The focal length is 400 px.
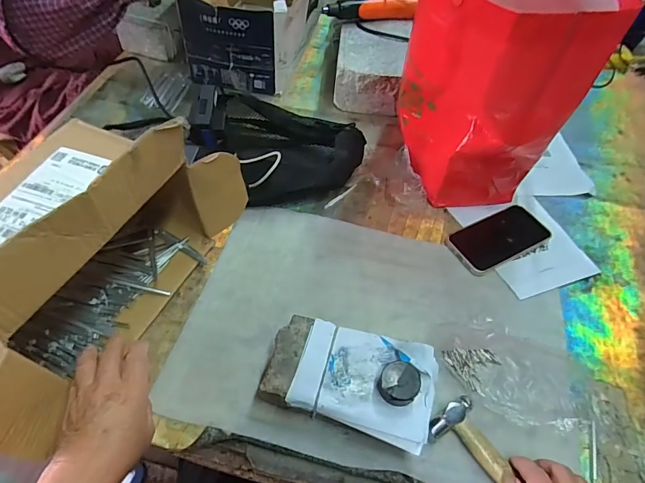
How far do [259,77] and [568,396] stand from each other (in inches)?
25.84

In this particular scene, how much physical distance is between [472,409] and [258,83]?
24.13 inches

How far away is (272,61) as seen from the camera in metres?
0.69

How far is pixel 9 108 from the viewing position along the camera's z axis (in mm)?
838

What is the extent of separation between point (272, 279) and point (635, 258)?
0.50m

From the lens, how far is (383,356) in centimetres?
41.2

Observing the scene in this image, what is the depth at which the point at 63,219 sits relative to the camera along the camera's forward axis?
0.30 meters

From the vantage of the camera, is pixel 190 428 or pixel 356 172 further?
pixel 356 172

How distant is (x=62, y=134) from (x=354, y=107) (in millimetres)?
450

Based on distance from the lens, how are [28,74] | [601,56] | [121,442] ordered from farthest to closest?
1. [28,74]
2. [601,56]
3. [121,442]

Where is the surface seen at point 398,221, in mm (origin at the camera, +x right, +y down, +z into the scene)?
(110, -29, 583)

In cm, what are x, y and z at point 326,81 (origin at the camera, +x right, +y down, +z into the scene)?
(0.8, -30.4, 77.2)

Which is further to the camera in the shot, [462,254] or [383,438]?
[462,254]

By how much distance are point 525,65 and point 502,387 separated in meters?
0.34

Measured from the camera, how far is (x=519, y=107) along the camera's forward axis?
0.46 meters

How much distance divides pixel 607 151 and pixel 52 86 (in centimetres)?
106.3

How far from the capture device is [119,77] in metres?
0.73

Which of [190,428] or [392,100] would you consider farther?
[392,100]

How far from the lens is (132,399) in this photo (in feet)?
1.11

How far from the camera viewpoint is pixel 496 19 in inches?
15.36

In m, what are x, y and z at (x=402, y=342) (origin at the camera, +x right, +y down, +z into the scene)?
(0.085, 0.107, 0.422)

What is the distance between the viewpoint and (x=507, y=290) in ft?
1.70

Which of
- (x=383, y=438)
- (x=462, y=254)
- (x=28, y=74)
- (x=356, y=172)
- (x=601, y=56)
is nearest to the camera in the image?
(x=383, y=438)
